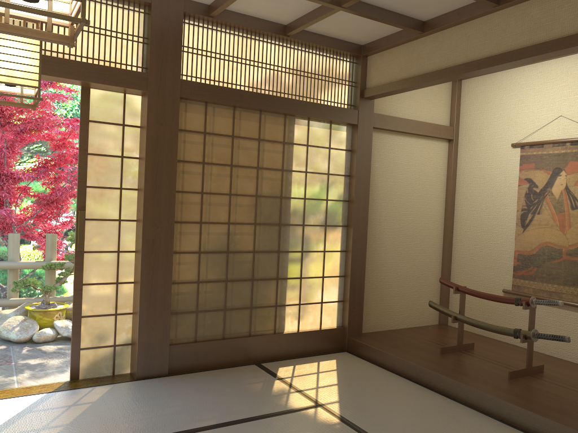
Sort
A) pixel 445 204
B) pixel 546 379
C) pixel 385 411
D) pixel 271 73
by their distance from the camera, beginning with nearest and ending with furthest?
pixel 385 411 → pixel 546 379 → pixel 271 73 → pixel 445 204

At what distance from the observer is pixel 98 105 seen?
3832 millimetres

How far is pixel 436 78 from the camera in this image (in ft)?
13.4

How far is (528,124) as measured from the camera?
4896mm

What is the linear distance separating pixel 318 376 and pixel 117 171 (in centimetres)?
232

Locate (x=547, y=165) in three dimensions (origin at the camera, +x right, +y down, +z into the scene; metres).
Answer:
(2.42, -0.48, 4.69)

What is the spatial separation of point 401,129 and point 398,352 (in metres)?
2.23

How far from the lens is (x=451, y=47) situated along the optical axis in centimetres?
401

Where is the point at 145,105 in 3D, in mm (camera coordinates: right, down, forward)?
(-1102, -859, 3857)

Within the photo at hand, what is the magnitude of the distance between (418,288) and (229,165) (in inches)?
102

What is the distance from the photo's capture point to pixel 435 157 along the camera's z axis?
218 inches

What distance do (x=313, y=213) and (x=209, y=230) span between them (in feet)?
3.48

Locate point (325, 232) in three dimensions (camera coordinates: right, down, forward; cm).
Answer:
(36, 15, 484)

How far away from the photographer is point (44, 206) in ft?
21.2

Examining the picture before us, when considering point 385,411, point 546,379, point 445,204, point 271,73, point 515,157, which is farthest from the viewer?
point 445,204

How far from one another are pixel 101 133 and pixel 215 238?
4.03 feet

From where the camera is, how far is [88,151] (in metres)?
3.81

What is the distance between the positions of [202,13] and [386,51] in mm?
1732

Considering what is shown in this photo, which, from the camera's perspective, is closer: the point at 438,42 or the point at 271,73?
the point at 438,42

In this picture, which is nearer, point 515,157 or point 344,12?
point 344,12

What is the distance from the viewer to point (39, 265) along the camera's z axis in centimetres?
590

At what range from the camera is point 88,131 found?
3793mm

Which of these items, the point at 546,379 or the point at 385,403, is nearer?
the point at 385,403
